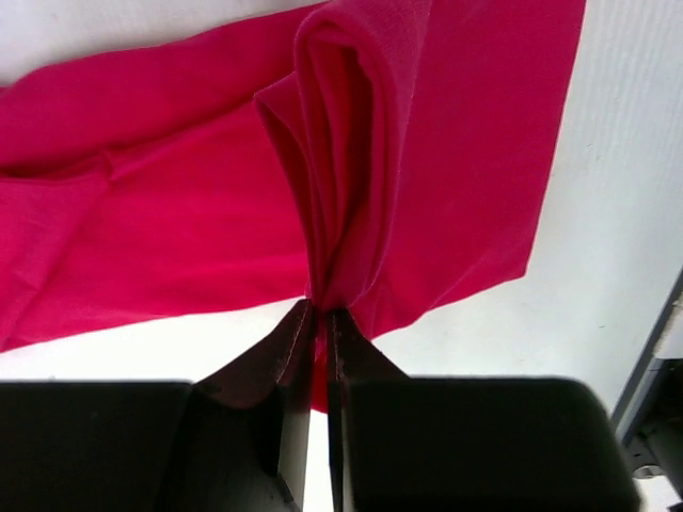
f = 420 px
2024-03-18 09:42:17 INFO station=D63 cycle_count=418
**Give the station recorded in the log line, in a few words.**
Station D63

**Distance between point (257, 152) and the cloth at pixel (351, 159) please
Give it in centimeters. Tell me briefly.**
Roughly 11.2 centimetres in a straight line.

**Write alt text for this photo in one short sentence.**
A black gripper pinches a fold of red fabric above a white surface.

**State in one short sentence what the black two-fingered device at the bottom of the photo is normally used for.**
It is used for grasping and holding objects.

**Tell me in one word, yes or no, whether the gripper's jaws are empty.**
No

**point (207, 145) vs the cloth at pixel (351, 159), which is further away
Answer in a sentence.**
The farther one is point (207, 145).

